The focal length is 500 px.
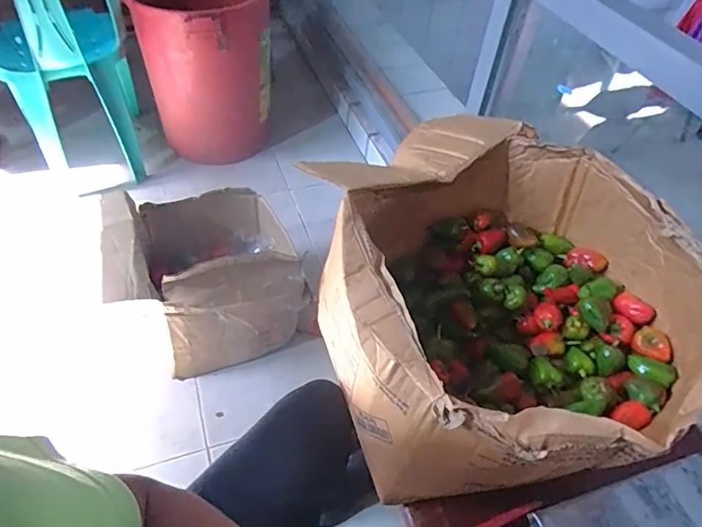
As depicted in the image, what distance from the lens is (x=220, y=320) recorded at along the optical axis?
1052 mm

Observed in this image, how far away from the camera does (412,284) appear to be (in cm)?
85.0

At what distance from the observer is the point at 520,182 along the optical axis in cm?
85.2

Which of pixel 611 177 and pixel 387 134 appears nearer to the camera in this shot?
pixel 611 177

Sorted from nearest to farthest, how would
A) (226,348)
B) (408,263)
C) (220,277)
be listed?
(408,263) < (220,277) < (226,348)

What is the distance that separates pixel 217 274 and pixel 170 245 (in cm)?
37.7

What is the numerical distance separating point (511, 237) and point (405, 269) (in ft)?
0.602

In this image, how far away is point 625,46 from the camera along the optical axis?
198.2cm

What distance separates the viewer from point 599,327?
2.488 feet

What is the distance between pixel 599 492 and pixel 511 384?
158 millimetres

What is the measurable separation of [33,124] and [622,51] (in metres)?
2.149

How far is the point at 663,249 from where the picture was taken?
726mm

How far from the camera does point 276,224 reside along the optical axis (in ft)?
4.237

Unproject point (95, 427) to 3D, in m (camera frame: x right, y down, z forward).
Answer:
(-1.148, 0.735, 2.192)

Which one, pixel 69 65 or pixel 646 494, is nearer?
pixel 646 494

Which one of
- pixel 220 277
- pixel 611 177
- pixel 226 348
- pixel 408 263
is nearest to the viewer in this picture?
pixel 611 177

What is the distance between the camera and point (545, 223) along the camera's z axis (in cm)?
88.6

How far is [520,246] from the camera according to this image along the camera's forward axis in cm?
83.3

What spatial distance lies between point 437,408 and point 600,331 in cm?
40.3

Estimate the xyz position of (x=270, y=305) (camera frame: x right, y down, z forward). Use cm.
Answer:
(-17.3, 8.9, 106.8)

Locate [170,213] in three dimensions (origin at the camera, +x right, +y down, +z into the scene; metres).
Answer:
(-0.454, -0.124, 1.231)

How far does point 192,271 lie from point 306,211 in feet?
2.435
